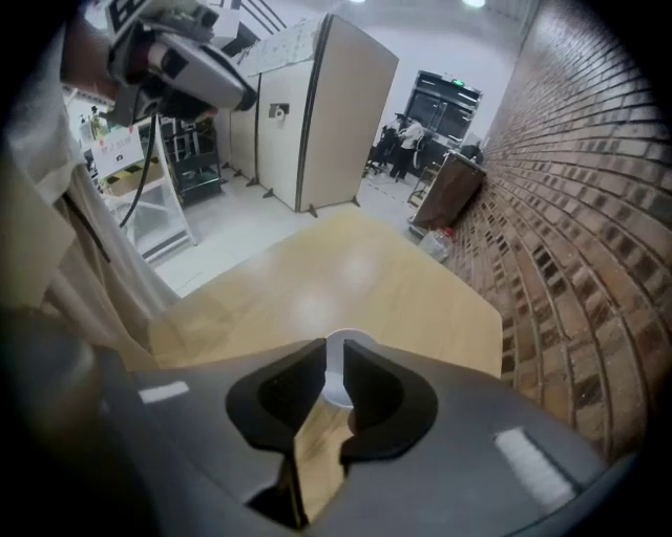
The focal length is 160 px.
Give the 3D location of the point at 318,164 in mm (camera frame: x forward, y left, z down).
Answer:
(1394, 166, -952)

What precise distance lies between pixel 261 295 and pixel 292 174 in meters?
1.516

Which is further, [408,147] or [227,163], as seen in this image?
[408,147]

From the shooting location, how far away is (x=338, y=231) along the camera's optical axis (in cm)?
41.3

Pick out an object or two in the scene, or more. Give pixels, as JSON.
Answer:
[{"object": "white cup", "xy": [335, 387]}]

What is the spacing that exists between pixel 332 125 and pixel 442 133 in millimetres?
4081

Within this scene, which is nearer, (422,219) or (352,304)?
(352,304)

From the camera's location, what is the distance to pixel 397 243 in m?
0.435

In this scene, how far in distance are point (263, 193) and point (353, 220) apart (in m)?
1.883

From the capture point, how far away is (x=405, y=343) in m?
0.251

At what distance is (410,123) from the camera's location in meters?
2.952

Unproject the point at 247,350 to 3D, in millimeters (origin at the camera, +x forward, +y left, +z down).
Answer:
(194, 128, 129)

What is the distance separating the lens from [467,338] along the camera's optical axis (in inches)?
10.90

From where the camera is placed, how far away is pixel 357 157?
5.343ft

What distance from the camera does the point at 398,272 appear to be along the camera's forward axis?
0.362 metres

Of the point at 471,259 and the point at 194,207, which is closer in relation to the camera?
the point at 471,259

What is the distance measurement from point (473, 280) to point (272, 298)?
878 mm

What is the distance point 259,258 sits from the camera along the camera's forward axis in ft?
0.996
